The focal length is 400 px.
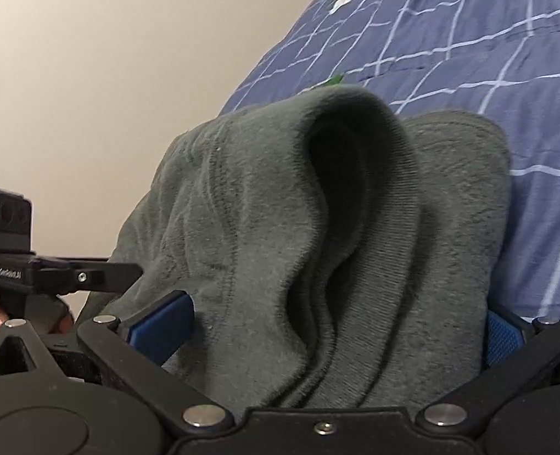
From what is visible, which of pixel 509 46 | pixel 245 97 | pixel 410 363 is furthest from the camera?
pixel 245 97

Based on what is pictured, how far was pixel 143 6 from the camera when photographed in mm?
1175

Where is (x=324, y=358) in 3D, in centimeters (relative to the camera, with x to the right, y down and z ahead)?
(1.2, 3.8, 11.4)

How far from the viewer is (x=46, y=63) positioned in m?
1.04

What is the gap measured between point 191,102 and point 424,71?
1.16 metres

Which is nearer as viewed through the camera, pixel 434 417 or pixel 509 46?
pixel 434 417

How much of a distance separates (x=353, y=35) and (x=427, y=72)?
0.17 metres

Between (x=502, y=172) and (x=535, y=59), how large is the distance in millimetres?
118

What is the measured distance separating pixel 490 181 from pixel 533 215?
0.139 feet

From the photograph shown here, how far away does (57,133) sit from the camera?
1093 mm

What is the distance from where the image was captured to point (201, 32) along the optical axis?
1.29 m

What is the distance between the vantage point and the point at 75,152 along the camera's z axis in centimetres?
112.9

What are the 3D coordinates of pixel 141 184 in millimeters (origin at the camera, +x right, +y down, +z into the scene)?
(-440, -131, 1249)

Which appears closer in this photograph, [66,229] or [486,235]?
[486,235]

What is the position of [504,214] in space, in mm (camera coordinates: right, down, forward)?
(72, -3, 119)

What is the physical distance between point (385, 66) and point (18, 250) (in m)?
0.34

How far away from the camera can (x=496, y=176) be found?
119 millimetres

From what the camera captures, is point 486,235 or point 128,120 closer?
point 486,235

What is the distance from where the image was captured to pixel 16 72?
99.7 cm

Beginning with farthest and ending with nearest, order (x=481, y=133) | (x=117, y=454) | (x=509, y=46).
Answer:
1. (x=509, y=46)
2. (x=481, y=133)
3. (x=117, y=454)

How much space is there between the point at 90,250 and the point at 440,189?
124.0 centimetres

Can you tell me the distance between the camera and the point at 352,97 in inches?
3.94

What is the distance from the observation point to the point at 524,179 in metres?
0.15
